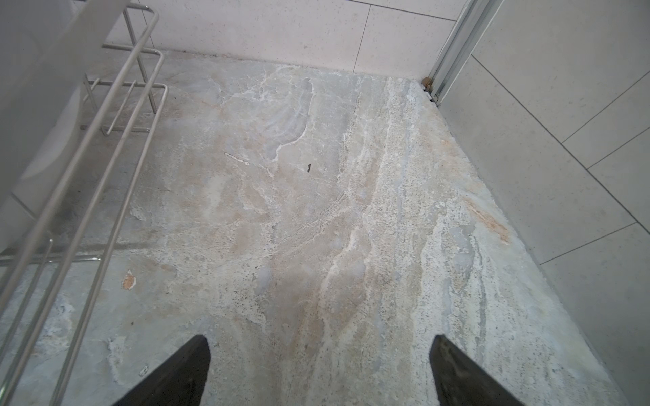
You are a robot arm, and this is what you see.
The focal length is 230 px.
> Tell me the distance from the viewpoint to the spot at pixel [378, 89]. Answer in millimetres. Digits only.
342
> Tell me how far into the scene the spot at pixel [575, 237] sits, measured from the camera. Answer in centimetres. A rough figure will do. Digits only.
25
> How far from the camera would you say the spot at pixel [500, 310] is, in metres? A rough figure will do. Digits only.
0.18
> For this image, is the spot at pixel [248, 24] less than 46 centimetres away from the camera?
Yes.
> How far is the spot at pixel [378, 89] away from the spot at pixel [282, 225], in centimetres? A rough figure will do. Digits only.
27
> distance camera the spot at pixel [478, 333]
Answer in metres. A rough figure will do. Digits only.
0.17
